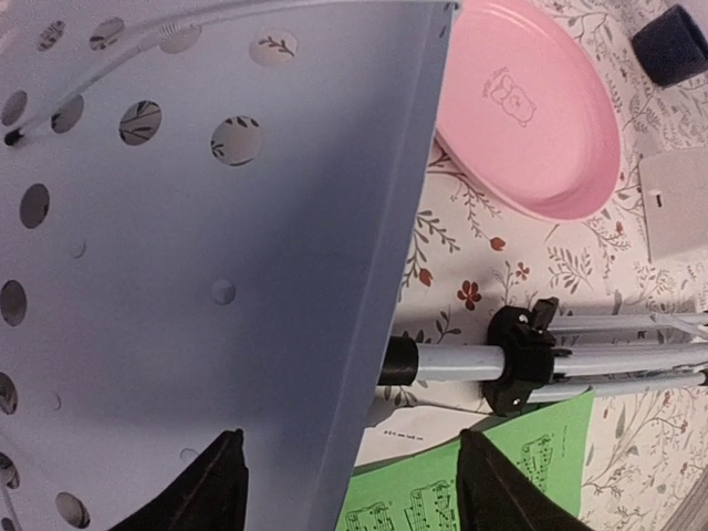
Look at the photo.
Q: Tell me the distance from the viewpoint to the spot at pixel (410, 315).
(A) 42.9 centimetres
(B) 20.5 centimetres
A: B
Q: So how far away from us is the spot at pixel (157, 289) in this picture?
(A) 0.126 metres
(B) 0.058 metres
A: A
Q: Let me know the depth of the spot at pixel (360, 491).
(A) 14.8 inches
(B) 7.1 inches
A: B
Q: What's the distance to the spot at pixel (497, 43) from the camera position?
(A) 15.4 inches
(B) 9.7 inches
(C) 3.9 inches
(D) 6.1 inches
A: B
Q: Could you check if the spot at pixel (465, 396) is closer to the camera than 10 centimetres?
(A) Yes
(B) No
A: B
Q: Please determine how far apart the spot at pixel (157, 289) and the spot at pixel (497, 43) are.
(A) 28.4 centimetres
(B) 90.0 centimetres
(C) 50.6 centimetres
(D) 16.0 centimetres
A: A
